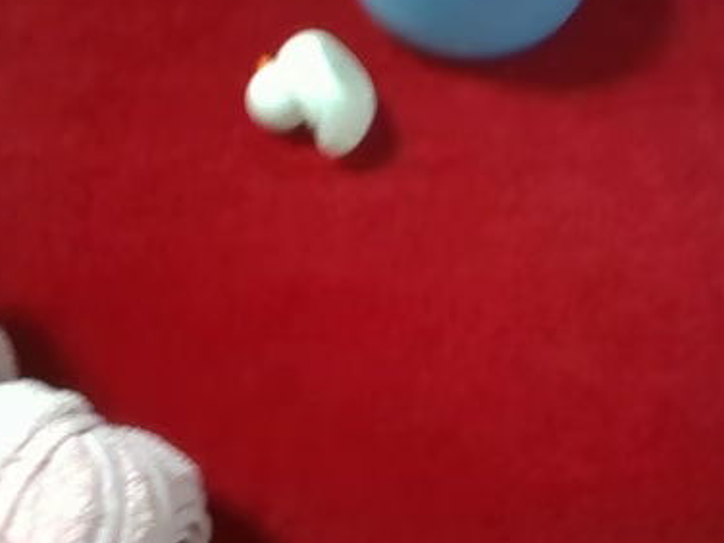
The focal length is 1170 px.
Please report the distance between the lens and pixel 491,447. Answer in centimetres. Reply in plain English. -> 41.0cm or so.
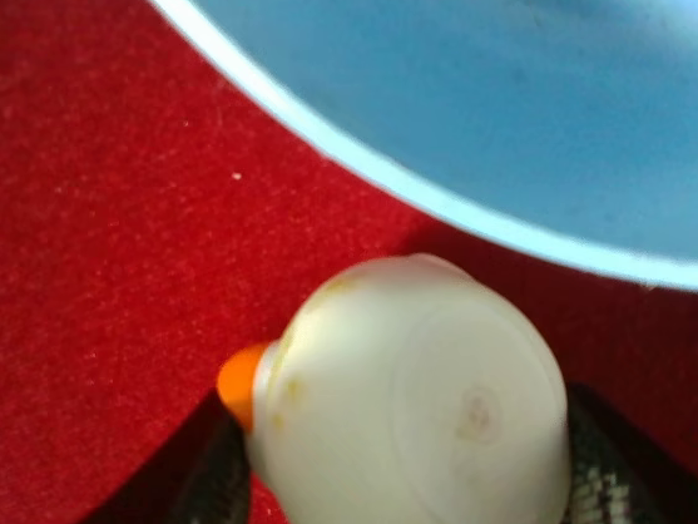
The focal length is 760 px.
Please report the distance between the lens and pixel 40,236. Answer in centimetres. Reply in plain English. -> 12.8cm or so.
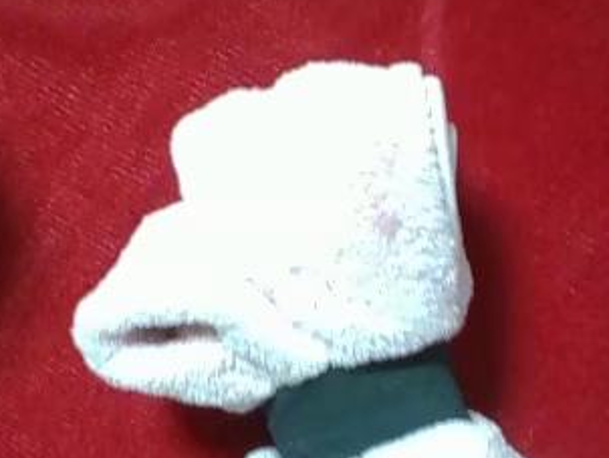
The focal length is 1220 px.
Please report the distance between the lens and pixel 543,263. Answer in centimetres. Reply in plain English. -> 40.2cm or so.
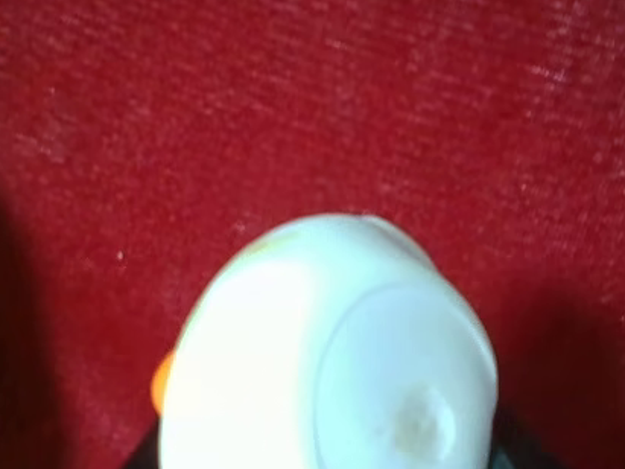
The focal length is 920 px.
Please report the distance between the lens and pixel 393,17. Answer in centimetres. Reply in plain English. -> 16.0cm or so.
